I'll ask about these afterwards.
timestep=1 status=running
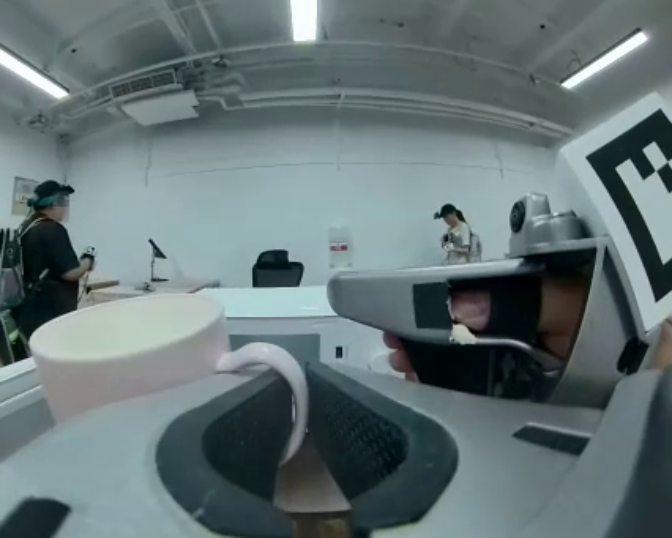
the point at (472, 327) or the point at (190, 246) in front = the point at (472, 327)
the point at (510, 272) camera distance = 0.1 m
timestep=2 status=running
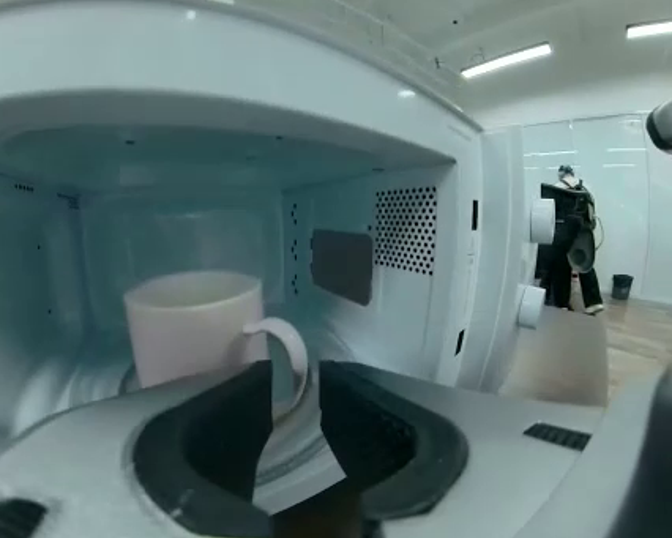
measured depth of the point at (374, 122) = 0.1 m
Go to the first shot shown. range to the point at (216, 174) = 2.6 m
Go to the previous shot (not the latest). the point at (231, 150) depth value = 2.6 m
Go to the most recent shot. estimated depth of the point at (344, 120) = 0.1 m
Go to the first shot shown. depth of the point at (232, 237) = 2.7 m
